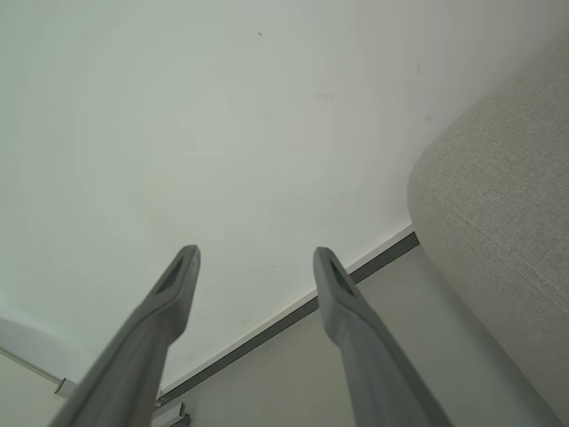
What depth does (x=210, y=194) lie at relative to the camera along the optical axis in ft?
2.090

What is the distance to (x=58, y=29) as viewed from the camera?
1.552 ft

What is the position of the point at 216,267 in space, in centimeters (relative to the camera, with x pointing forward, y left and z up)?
(72.6, 17.3, -13.7)

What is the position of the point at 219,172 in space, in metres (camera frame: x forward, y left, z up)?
(0.617, 0.140, 0.088)

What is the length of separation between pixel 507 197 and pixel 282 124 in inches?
16.29

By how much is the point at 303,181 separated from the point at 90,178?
1.530 ft

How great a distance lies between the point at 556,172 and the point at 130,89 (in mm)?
622

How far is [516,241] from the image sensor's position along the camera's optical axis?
0.235 m

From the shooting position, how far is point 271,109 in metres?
0.569

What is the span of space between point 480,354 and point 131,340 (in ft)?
1.864

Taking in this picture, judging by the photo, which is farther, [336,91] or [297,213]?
[297,213]

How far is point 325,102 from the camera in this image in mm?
571

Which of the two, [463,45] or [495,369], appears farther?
[463,45]

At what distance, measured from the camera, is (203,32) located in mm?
500

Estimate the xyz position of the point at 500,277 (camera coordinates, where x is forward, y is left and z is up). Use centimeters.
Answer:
(24.7, -17.5, -5.2)

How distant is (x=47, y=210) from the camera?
62.7cm

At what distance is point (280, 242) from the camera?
0.707 metres

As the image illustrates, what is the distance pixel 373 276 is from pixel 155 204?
556 mm

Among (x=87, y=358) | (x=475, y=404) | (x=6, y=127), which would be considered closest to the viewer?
(x=475, y=404)

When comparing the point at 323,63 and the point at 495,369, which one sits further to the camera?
the point at 323,63

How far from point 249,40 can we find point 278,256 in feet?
1.544

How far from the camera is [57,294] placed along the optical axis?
2.407 ft

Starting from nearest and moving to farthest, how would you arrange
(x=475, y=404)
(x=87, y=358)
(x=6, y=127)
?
(x=475, y=404) → (x=6, y=127) → (x=87, y=358)
